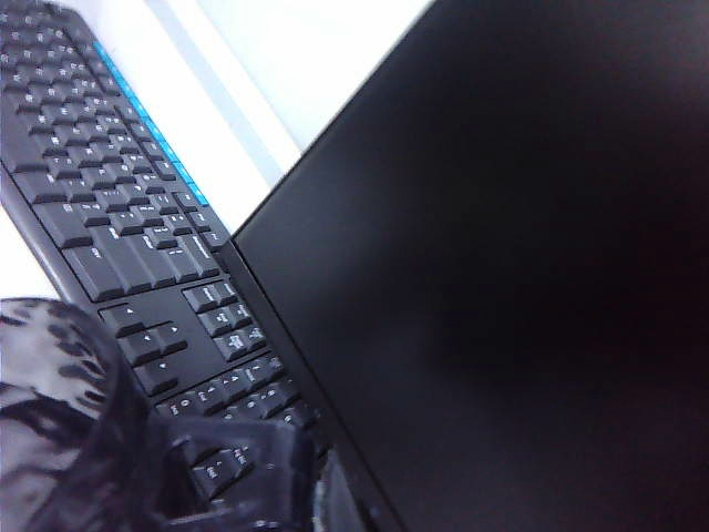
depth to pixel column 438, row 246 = 219 mm
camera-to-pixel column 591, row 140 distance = 182 mm
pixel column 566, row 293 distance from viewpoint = 193 mm
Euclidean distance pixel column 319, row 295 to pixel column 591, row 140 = 142 mm
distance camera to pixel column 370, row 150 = 231 mm
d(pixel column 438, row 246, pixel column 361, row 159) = 55 mm
